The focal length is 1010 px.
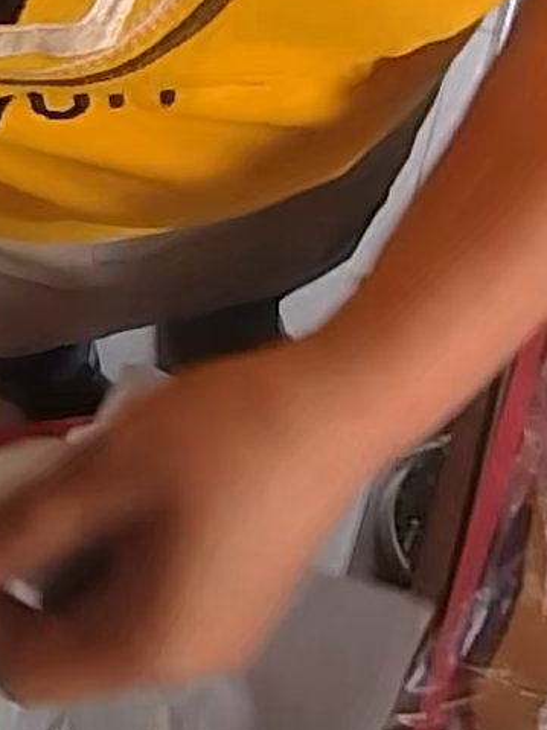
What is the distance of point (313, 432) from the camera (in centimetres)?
23.6

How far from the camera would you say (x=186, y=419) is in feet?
0.77

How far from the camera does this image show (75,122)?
0.864 ft

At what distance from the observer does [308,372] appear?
24.1 cm

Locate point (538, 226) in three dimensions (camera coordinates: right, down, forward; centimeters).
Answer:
(6.2, -3.3, 24.9)

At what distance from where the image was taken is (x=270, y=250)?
2.087 feet

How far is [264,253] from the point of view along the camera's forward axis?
0.64m

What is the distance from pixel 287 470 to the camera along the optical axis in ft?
0.77

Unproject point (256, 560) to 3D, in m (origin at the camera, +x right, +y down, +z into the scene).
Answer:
(-0.005, 0.045, 0.237)

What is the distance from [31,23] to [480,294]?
121mm

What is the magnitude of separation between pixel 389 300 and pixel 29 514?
0.10m

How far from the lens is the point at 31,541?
24.1cm

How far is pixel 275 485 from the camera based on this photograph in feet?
0.77

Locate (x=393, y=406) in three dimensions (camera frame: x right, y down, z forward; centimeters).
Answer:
(2.7, 1.0, 24.3)
